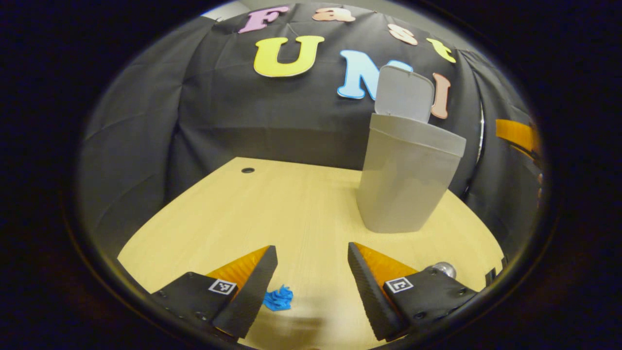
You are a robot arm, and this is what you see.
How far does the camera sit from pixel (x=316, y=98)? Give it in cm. 59.6
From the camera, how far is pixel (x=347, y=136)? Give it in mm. 673
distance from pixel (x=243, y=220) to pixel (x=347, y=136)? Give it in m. 0.579
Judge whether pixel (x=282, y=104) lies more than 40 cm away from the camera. Yes
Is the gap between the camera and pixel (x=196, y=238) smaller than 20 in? Yes
